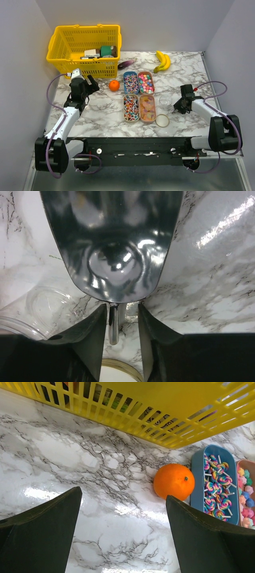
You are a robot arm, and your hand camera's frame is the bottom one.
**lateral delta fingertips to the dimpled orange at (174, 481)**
Maybe 8.6 centimeters right.

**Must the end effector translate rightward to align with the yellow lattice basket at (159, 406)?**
yes

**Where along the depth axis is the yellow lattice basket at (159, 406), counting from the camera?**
Its depth is about 22.0 centimeters.

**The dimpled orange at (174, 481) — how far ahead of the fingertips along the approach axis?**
The dimpled orange at (174, 481) is 9.0 centimeters ahead.

